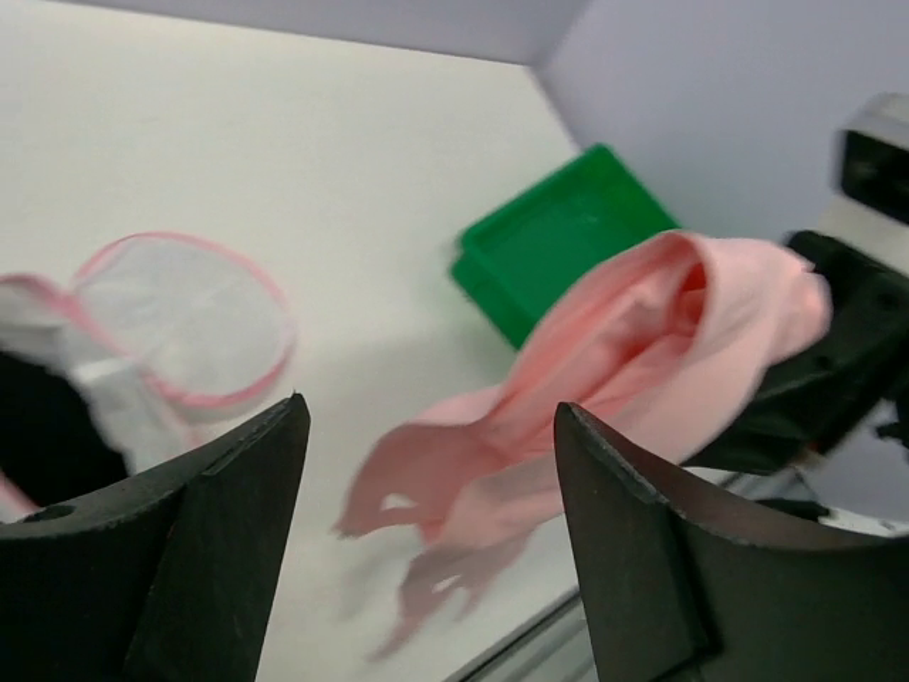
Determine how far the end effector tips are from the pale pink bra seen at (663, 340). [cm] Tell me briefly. The pale pink bra seen at (663, 340) is located 9 cm from the end effector's fingertips.
